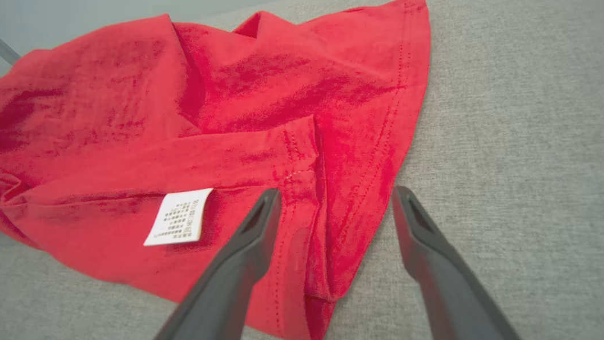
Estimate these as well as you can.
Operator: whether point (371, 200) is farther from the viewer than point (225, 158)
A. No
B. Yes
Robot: A
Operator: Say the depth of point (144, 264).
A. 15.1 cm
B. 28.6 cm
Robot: A
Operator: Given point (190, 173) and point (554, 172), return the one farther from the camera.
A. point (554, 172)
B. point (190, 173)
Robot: B
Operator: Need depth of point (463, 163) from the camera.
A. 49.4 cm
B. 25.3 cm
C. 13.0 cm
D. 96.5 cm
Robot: C
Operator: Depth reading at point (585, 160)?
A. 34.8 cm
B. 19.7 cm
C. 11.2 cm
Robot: C
